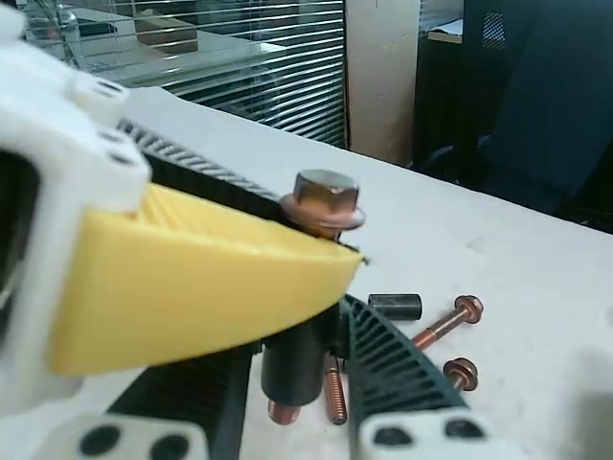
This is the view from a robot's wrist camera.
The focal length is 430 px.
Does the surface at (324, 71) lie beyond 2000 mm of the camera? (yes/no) No
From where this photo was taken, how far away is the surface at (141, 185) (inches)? 2.3
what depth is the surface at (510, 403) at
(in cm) 24.8
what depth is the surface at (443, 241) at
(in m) 0.385
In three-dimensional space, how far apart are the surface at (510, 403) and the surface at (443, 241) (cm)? 16.3
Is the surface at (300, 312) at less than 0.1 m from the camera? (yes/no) Yes
